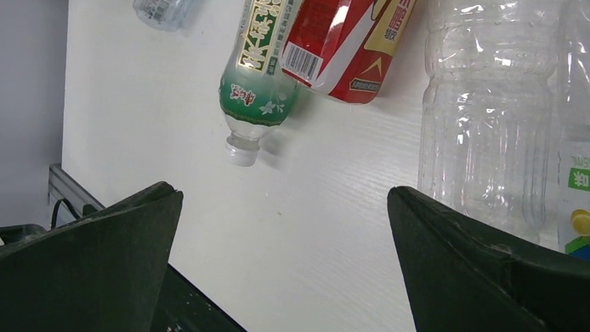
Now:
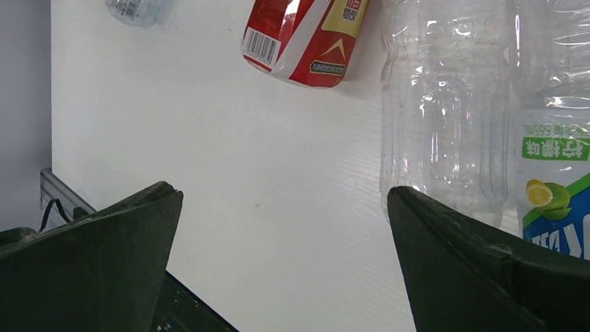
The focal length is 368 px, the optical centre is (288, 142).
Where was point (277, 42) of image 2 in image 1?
[319, 59]
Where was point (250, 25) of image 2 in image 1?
[291, 40]
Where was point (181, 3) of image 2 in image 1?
[208, 9]
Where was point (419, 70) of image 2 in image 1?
[465, 96]
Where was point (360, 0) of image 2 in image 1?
[401, 21]
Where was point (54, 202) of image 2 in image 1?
[62, 201]
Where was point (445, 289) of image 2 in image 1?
on the gripper
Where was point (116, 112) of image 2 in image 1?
[133, 113]
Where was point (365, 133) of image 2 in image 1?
[396, 149]
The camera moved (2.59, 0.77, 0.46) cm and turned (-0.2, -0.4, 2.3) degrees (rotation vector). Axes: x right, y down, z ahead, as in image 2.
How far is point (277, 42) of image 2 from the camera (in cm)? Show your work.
In image 1: (319, 59)
Lens distortion: small
With the camera's turn undone = (319, 59) rotated by (0.2, 0.4, -2.3) degrees = (318, 56)
Shift in x = 318 - 277 = 41 px
Pixels from centre = 318 - 288 = 30 px
Depth = (focal length × move right - pixels from centre × move ahead) / shift = (368 × 2.59 - 30 × 0.46) / 41 = (953.12 - 13.8) / 41 = 939.32 / 41 = 22.9 cm
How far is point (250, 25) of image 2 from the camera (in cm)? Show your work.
In image 1: (291, 40)
Lens distortion: small
With the camera's turn undone = (291, 40) rotated by (0.2, 0.4, -2.3) degrees = (289, 39)
Shift in x = 289 - 250 = 39 px
Pixels from centre = 289 - 288 = 1 px
Depth = (focal length × move right - pixels from centre × move ahead) / shift = (368 × 2.59 - 1 × 0.46) / 39 = (953.12 - 0.46) / 39 = 952.66 / 39 = 24.4 cm
